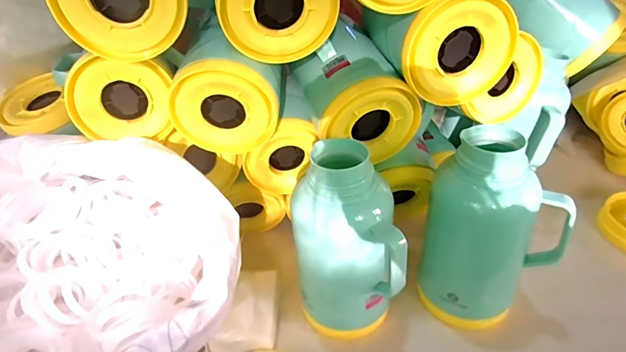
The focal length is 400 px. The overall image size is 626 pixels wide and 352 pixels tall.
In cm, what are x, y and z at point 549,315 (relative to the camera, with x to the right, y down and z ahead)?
(34.5, 20.3, 57.9)

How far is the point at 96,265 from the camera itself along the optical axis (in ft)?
1.468

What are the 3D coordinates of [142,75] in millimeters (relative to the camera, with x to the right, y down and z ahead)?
(-217, -128, 505)

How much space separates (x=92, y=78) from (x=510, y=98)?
57.1 cm

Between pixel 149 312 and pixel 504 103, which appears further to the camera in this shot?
pixel 504 103

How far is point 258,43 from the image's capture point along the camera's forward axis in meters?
0.459

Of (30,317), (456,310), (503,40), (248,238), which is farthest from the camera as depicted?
(248,238)

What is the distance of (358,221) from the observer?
0.474 meters

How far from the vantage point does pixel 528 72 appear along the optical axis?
58.0 centimetres

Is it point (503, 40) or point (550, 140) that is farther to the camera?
point (550, 140)

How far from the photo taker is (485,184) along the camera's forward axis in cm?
45.3

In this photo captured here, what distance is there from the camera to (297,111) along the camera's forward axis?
0.604 metres

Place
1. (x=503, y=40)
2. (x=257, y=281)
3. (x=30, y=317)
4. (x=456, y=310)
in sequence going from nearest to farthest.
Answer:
(x=30, y=317) < (x=503, y=40) < (x=456, y=310) < (x=257, y=281)

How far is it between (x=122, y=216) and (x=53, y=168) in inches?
4.13

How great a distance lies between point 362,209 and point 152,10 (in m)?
0.321

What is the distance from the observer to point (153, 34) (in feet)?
1.422

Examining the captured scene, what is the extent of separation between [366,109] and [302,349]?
1.100 ft

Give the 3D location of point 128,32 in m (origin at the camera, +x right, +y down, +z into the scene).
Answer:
(-0.198, -0.154, 0.428)

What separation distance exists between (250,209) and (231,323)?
21.4 centimetres

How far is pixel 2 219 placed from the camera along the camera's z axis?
45.2 centimetres

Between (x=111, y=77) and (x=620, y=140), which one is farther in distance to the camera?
(x=620, y=140)

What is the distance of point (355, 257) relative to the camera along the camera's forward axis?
46.9cm

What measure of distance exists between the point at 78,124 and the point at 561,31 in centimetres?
75.4
